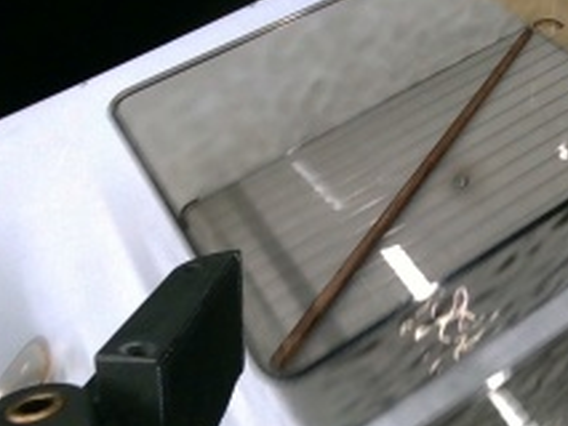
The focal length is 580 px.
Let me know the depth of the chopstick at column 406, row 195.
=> 28.5 cm.
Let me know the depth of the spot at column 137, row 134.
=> 26.8 cm.
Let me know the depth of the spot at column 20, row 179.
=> 35.5 cm.
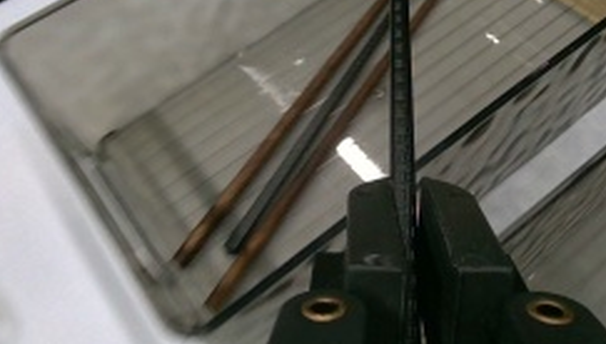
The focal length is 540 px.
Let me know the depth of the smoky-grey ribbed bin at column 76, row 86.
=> 25.8 cm.
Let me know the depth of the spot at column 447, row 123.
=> 25.7 cm.
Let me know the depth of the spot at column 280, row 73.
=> 29.0 cm.
